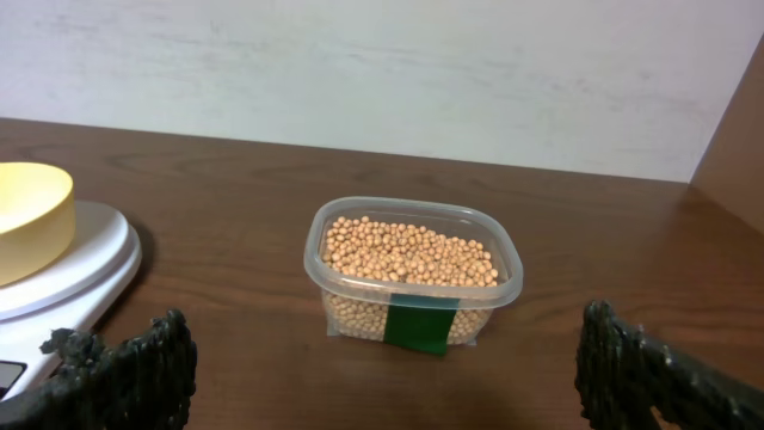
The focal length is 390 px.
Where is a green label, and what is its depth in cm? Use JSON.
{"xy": [418, 326], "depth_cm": 27.7}
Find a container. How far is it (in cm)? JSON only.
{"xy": [362, 300], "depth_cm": 26.3}
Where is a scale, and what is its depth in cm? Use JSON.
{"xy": [62, 298], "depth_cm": 26.7}
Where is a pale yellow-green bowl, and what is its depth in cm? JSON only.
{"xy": [36, 184], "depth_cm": 30.8}
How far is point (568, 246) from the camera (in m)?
0.43
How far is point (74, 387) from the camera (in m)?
0.07
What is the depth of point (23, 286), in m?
0.26
